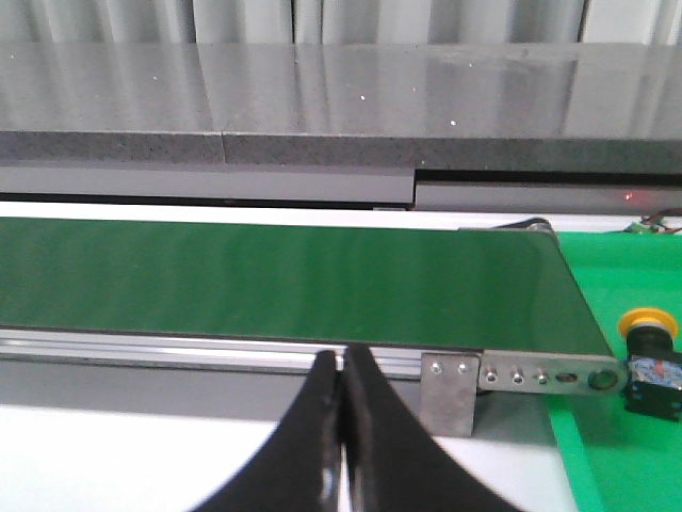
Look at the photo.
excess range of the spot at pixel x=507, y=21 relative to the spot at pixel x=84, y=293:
67 centimeters
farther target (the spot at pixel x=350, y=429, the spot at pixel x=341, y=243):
The spot at pixel x=341, y=243
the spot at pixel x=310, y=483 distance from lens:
7 centimeters
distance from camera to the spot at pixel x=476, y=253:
41 centimeters
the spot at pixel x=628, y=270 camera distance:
50 centimeters
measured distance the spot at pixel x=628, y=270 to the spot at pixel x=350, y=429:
49 centimeters
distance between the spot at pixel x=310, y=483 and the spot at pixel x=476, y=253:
36 centimeters
